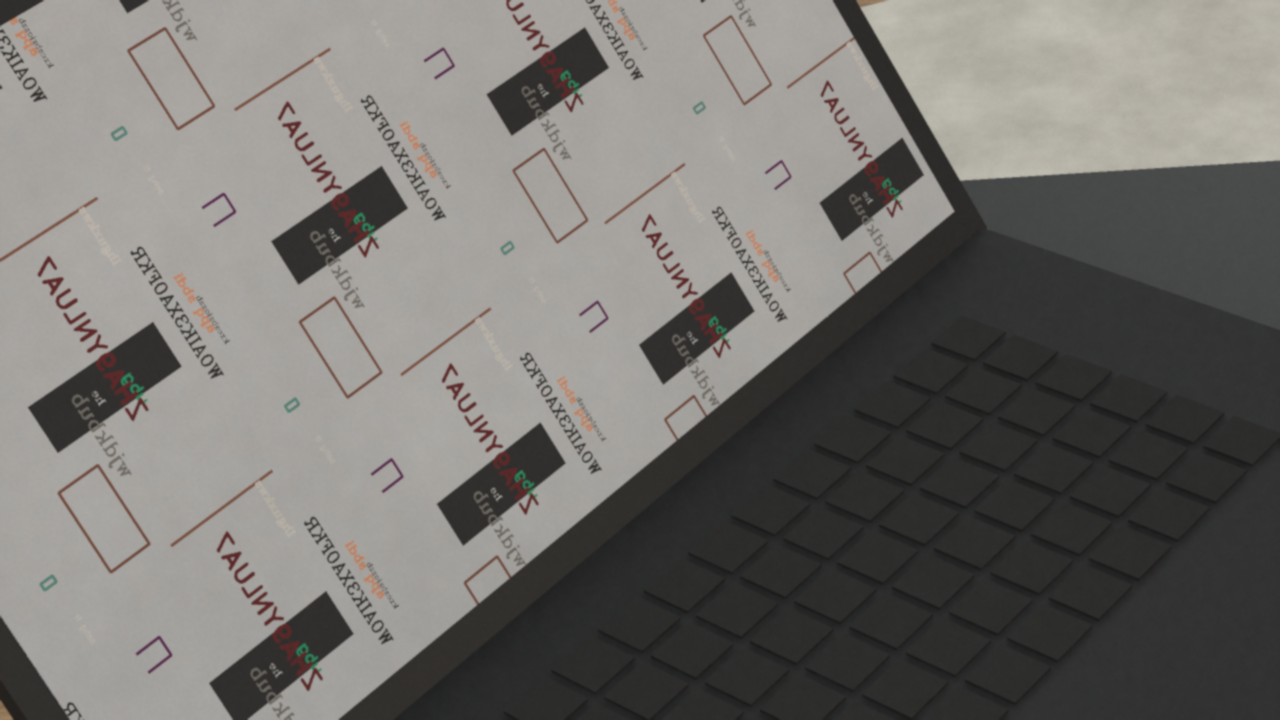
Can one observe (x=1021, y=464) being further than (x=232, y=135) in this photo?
Yes

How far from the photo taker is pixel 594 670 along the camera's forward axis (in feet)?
2.53

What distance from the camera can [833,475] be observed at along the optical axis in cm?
82.3

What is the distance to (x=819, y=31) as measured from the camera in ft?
2.92

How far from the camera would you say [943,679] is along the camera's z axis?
75.0 cm

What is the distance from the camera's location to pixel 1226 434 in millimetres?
814

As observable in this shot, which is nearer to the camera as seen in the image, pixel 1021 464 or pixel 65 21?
pixel 65 21

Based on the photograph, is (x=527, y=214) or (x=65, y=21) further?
(x=527, y=214)

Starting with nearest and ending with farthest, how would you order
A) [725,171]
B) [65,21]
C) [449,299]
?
[65,21]
[449,299]
[725,171]

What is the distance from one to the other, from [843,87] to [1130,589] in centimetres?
20.2

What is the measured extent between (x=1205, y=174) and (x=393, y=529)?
320 mm

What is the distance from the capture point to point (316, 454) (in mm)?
767

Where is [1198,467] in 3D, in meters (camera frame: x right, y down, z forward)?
(0.156, 0.030, 0.804)

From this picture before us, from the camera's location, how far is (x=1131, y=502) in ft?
2.61

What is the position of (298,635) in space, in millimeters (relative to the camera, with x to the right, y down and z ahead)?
(-89, 72, 755)

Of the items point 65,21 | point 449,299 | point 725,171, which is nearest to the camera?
point 65,21

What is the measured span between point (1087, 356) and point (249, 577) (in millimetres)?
263

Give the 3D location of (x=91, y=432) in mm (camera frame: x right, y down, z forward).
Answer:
(-139, 18, 731)

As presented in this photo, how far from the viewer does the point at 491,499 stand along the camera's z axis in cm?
79.5

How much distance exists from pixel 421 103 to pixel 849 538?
0.17m

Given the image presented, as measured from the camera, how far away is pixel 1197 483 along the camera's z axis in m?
0.80

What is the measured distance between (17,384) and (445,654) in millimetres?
139

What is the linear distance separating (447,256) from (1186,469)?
0.703 feet
